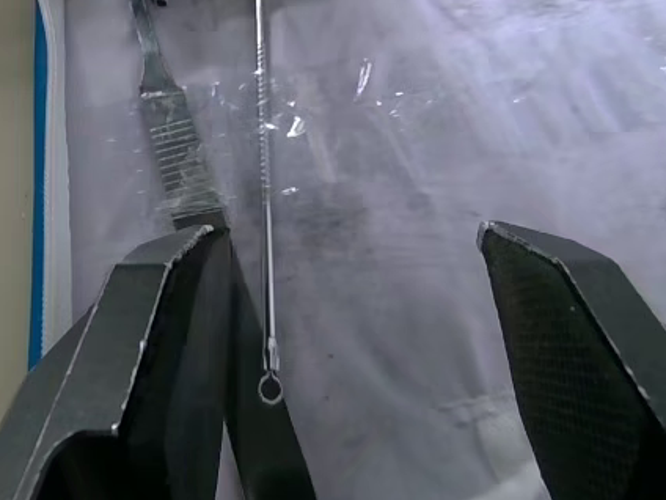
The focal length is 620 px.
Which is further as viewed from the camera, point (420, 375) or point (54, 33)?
point (54, 33)

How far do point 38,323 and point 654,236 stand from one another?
0.414ft

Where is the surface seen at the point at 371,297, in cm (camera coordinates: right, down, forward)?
(0.7, 0.9, 12.2)

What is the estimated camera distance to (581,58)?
0.151 metres

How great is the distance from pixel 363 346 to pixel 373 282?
0.013 meters

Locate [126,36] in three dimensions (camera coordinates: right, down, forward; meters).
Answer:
(-0.052, -0.054, 0.148)

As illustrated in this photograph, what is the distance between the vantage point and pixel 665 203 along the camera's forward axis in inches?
5.35

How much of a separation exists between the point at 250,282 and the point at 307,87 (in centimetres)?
5.2

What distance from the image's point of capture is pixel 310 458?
0.108m

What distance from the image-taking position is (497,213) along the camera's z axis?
131mm

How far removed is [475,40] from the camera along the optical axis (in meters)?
0.153

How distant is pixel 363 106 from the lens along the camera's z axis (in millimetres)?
142

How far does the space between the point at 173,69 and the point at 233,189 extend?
1.49 inches

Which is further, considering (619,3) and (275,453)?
(619,3)

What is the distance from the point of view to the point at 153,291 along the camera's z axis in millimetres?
67

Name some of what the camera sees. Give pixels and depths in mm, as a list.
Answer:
- scalpel handle (170,129): 136 mm

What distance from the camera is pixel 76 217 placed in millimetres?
129

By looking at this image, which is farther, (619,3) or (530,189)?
(619,3)
